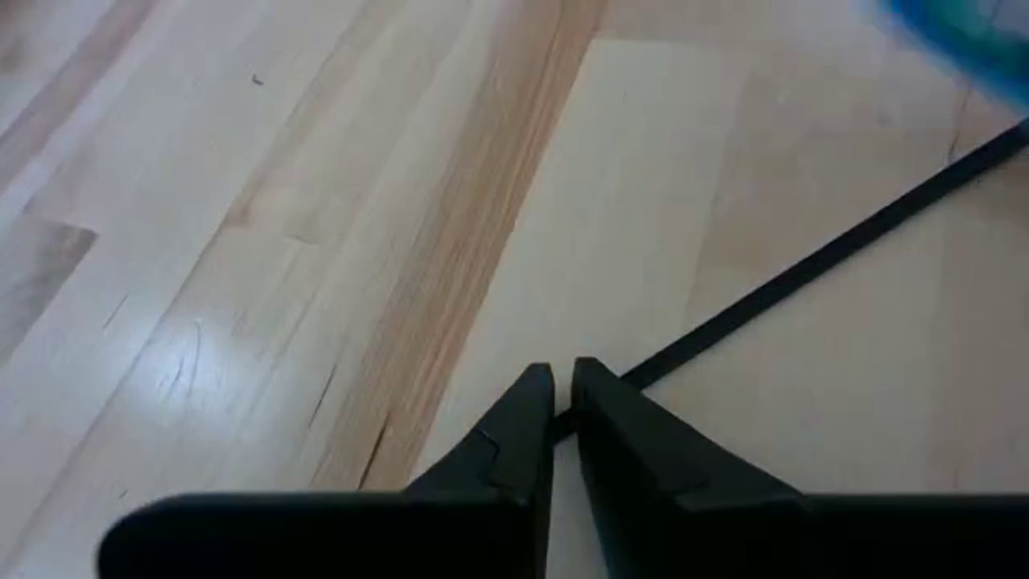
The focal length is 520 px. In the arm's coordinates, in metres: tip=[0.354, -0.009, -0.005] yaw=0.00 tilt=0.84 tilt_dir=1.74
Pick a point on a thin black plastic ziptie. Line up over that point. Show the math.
Thin black plastic ziptie: pixel (994, 153)
Spot straight below the gripper: (574, 404)
Error right in the image: about 0.103 m
Error up in the image: about 0.052 m
Image right, in the arm's axes = (cos(yaw), sin(yaw)) = (cos(0.00), sin(0.00)) = (1.000, 0.000)
Image up, in the arm's axes = (-sin(yaw), cos(yaw)) = (0.000, 1.000)
Move = error right * image right + error up * image up = 0.103 * (1.000, 0.000) + 0.052 * (0.000, 1.000) = (0.103, 0.052) m
New position = tip + move = (0.354, -0.009) + (0.103, 0.052) = (0.457, 0.043) m
Length of the move = sqrt(0.103^2 + 0.052^2) = 0.115 m
Already lined up (within 0.02 m)? 0.115 >= 0.02, so no
